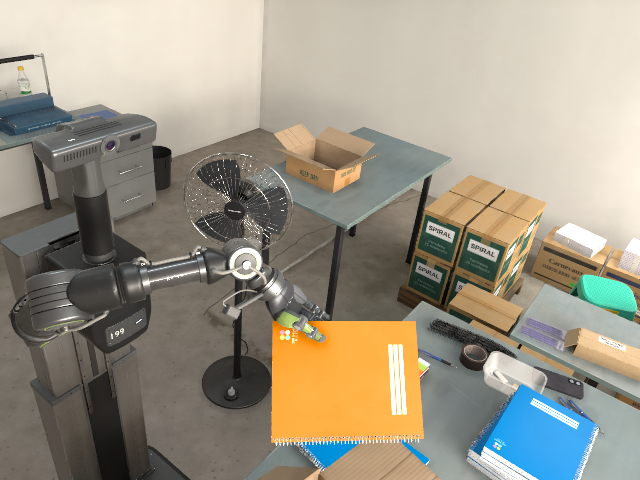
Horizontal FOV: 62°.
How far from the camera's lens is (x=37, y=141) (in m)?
0.902

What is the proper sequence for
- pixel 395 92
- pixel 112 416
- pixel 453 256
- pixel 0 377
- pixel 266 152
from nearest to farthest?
pixel 112 416
pixel 0 377
pixel 453 256
pixel 395 92
pixel 266 152

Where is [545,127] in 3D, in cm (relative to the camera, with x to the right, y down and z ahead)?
(153.9, -76.8, 362.5)

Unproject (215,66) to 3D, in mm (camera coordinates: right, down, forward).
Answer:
(-882, -1465, 4486)

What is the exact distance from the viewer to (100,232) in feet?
3.590

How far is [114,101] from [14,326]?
320.5cm

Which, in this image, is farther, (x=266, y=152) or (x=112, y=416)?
(x=266, y=152)

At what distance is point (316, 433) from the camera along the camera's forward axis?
943mm

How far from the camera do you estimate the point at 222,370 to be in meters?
2.549

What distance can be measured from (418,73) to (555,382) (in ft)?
9.557

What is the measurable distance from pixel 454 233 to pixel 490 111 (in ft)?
4.800

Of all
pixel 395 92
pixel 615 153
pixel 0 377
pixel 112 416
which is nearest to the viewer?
pixel 112 416

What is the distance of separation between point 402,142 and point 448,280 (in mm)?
912

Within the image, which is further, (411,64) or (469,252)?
(411,64)

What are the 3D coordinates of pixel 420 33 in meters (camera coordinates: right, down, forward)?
(0.738, -1.516, 3.900)

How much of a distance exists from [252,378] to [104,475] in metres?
0.940

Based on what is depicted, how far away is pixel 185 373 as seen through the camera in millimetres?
2550

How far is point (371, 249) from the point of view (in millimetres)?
3619

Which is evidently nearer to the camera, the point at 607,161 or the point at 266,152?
the point at 607,161

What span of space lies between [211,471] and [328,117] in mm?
3301

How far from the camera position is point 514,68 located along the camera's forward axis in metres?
3.599

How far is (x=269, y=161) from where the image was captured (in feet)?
15.196

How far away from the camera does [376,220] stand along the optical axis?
395.5 cm
